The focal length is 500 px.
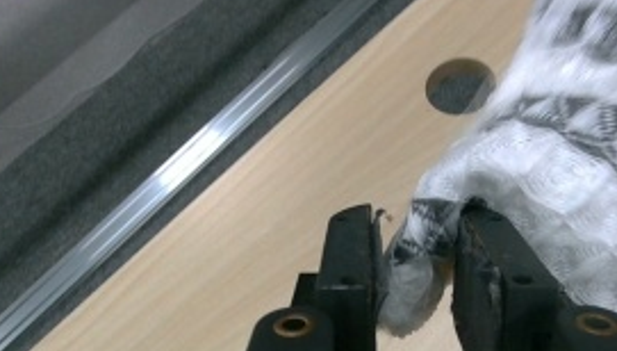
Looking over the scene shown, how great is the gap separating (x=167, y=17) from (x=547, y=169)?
153.1 cm

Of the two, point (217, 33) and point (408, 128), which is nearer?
point (408, 128)

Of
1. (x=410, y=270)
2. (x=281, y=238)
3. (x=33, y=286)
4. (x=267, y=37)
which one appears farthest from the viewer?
(x=267, y=37)

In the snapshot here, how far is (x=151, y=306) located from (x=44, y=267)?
3.320ft

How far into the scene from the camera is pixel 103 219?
1214 mm

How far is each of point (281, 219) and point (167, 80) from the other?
113.3 centimetres

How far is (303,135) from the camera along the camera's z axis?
0.37 m

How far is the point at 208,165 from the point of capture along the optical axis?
1195 mm

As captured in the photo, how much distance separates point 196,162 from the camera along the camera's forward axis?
3.935ft

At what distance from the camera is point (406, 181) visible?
324mm

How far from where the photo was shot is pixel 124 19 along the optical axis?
61.49 inches

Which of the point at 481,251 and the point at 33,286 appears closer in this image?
the point at 481,251

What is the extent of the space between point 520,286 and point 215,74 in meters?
1.33

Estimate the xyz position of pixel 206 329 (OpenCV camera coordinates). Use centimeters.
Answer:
(-6.5, 9.9, 32.2)

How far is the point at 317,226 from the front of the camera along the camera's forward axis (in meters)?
0.33

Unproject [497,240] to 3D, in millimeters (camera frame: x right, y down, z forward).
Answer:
(33, 11, 84)

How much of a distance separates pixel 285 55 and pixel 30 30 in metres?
0.90

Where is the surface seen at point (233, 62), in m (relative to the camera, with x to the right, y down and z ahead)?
(-0.188, -0.290, 1.344)

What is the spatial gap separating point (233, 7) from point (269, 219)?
1.22 meters

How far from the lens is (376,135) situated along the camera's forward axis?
348 millimetres

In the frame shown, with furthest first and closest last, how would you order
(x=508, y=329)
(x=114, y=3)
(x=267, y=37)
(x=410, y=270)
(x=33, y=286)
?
(x=114, y=3)
(x=267, y=37)
(x=33, y=286)
(x=410, y=270)
(x=508, y=329)

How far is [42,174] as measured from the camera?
4.454ft
